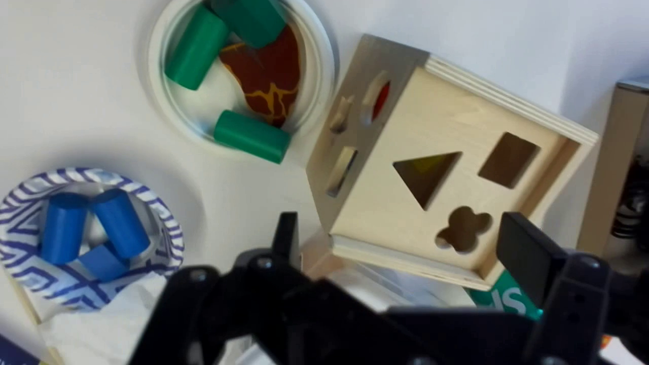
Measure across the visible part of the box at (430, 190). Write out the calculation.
Physical size ≈ 13.9 cm
Opposite edges: (393, 269), (484, 80)
Size in the image = √((484 - 393)² + (269 - 80)²) = 210 px
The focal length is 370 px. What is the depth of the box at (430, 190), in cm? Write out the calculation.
Depth = focal length × physical size / size in the image = 370 × 13.9 / 210 = 24.5 cm
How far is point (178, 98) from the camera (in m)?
0.315
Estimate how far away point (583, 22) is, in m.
0.359
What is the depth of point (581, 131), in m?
0.244
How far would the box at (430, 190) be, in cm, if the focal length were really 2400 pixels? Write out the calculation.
Depth = focal length × physical size / size in the image = 2400 × 13.9 / 210 = 158.9 cm
